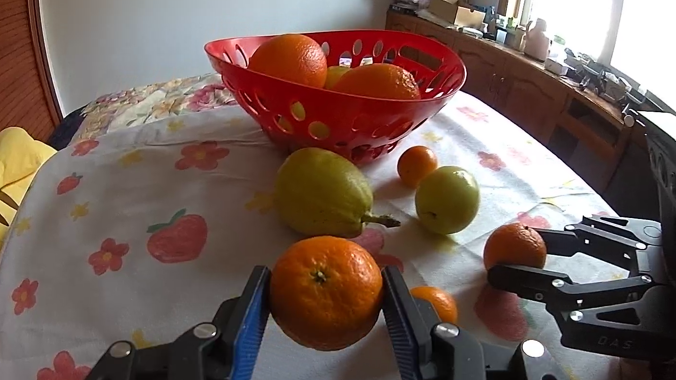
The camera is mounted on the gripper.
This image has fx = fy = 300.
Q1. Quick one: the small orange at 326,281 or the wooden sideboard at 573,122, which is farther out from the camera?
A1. wooden sideboard

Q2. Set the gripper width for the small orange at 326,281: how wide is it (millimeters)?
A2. 40

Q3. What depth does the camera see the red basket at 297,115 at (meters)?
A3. 0.196

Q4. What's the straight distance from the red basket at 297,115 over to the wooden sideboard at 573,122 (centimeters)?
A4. 130.2

